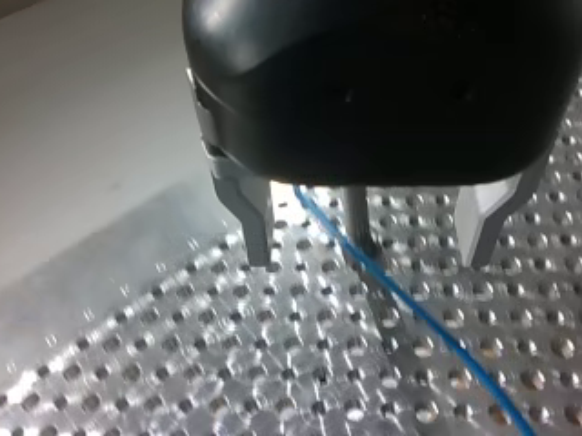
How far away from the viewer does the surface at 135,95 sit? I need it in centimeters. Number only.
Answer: 39.7
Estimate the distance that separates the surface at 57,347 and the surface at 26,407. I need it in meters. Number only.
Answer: 0.029
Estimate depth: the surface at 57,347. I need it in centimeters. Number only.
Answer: 26.4
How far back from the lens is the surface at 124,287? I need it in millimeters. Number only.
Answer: 282
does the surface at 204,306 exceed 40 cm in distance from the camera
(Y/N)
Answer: N
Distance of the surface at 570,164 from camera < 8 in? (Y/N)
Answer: N
